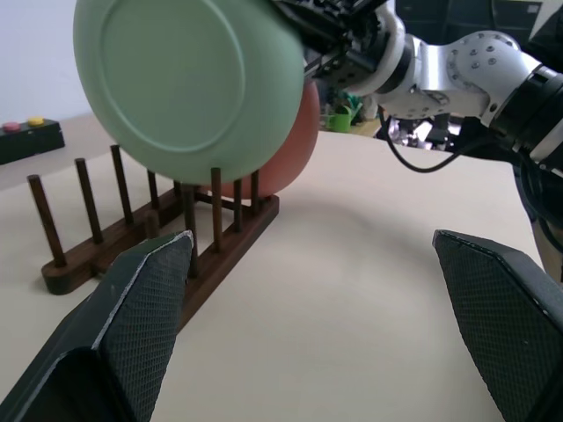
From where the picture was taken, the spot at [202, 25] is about 23.2cm away.
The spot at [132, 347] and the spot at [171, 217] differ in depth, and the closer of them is the spot at [132, 347].
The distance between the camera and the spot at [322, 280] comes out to 30.6cm.
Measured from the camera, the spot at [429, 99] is 30.9cm away.
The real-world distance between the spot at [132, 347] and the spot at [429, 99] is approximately 31.9cm.
